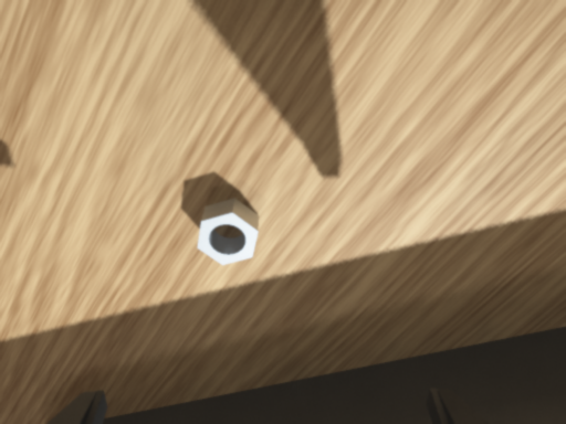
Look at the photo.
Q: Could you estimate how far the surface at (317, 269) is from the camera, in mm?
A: Depth: 127 mm.
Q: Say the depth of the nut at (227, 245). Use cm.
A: 11.9 cm or so.
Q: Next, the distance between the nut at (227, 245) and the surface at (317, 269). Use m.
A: roughly 0.025 m
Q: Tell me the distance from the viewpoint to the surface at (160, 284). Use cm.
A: The surface at (160, 284) sits about 13.0 cm away.
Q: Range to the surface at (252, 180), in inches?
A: 4.5 in, roughly.
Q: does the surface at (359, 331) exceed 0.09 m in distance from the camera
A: yes
